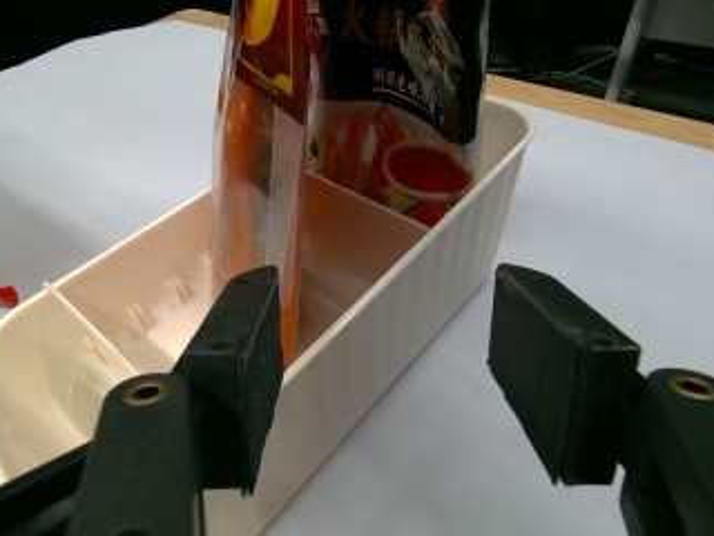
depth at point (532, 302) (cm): 8.6
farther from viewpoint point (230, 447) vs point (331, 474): point (331, 474)
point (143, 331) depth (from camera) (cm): 25.5
